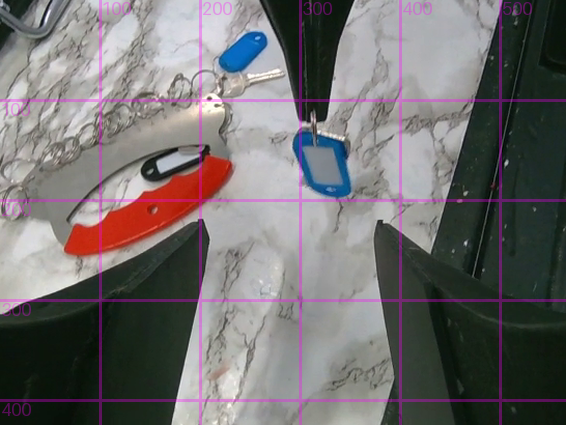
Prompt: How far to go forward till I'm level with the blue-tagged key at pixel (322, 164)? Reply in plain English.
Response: About 1.6 inches along the axis.

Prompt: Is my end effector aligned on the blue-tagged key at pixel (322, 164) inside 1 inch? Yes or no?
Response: Yes

